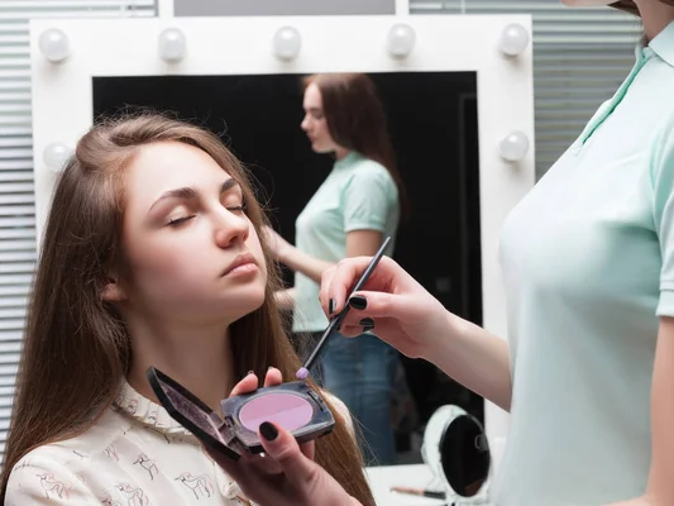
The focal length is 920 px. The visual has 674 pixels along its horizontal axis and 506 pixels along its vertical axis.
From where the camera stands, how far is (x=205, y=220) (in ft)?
3.67

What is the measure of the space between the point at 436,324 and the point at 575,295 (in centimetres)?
27

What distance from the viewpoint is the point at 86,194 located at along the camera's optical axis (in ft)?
3.78

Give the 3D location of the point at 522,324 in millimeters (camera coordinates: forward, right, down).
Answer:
(792, 160, 62)

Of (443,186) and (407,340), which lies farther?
(443,186)

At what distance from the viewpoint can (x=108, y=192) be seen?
1.13 m

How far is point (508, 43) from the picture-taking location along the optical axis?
2195 mm

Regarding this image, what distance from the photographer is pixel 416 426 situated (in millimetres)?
2164

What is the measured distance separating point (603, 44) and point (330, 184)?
0.90 m

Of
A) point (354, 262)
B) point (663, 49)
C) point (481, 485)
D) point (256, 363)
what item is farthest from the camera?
point (481, 485)

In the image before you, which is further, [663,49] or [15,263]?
[15,263]

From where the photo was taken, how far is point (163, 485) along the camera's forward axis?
107cm

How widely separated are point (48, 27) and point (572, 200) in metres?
1.64

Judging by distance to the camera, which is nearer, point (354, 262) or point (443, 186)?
point (354, 262)

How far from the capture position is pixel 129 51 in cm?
208

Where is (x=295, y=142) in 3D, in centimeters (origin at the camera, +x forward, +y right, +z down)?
(208, -9, -25)

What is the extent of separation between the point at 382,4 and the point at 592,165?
5.44ft

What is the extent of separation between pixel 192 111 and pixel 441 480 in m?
0.98

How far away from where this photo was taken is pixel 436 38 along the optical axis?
2191mm

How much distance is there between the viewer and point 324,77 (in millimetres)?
2125

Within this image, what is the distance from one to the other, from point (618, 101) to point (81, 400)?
0.70 m

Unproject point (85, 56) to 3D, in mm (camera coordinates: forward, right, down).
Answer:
(2074, -570, -446)

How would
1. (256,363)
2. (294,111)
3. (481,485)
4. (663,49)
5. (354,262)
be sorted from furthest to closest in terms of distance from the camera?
(294,111) → (481,485) → (256,363) → (354,262) → (663,49)
